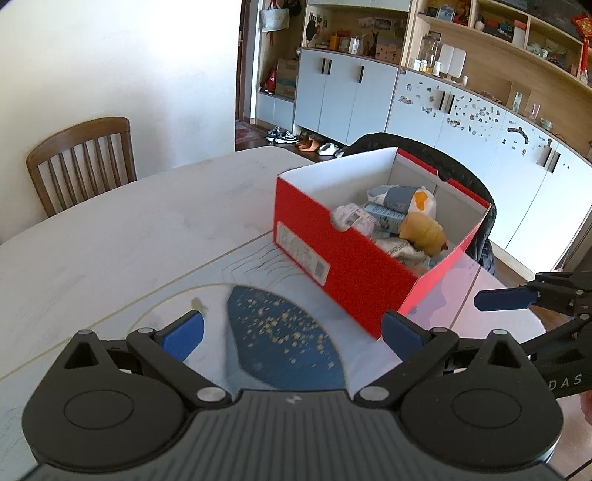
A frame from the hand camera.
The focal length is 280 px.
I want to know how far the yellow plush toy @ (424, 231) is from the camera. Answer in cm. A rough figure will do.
approximately 36 cm

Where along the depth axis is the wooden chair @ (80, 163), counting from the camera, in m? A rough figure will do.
approximately 0.83 m

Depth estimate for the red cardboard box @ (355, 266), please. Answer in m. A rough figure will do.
approximately 0.28 m

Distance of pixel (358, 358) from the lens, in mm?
approximately 281 mm

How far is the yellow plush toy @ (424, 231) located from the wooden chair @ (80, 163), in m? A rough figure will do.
approximately 1.18 m

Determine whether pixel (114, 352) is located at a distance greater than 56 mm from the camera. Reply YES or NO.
YES

